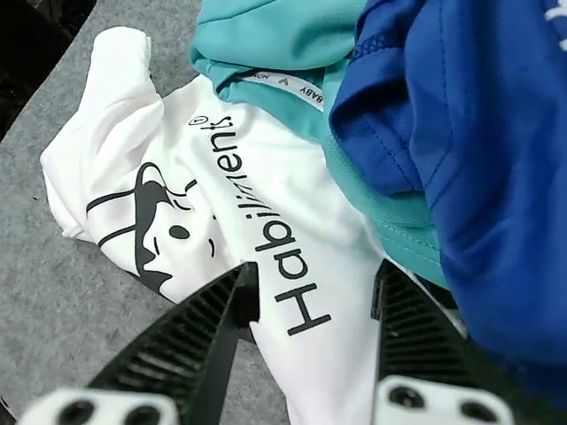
Input: Quick one: depth of the spot at column 239, row 409? Answer in cm.
Output: 21.4 cm.
Input: Distance of the teal shirt at column 267, row 45 from the lens? Answer in cm.
Output: 20.8 cm.
Input: What distance separates the white shirt at column 178, row 186 from the camera? Answer in cm.
Output: 21.8 cm.
Input: Which one is more in the foreground, the spot at column 306, row 220 or the spot at column 81, row 323?
Output: The spot at column 306, row 220.
Input: What's the camera-distance offset of the spot at column 94, row 21 beyond the spot at column 66, row 330? Answer in cm.
Output: 7.7 cm.
Input: the spot at column 215, row 26 further than 10 cm from cam
Yes or no?
Output: Yes.
Input: I need the actual distance from the white shirt at column 178, row 186 to the teal shirt at column 267, row 45, not the on-screen one. Answer in cm.
Output: 8.7 cm.
Input: Need depth of the spot at column 132, row 328 from the camera. Answer in cm.
Output: 25.3 cm.
